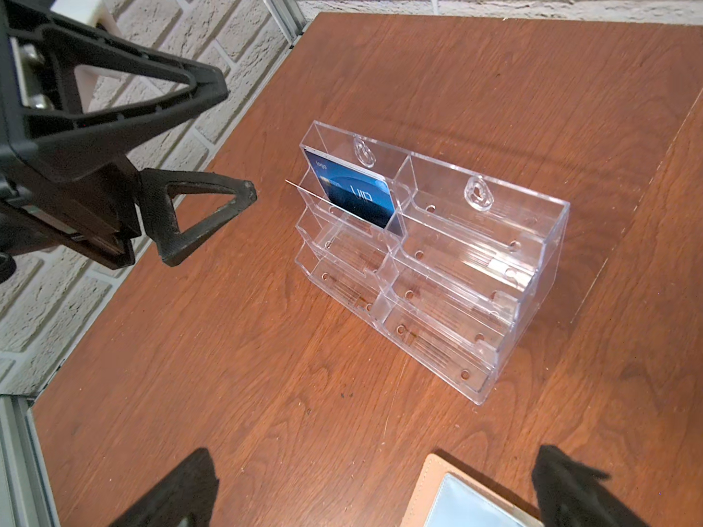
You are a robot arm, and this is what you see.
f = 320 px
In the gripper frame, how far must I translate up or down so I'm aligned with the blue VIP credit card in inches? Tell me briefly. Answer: Approximately 1.5 inches up.
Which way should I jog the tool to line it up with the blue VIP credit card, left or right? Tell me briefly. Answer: Looks like left.
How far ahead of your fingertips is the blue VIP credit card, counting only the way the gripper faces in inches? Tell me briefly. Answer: About 7.4 inches.
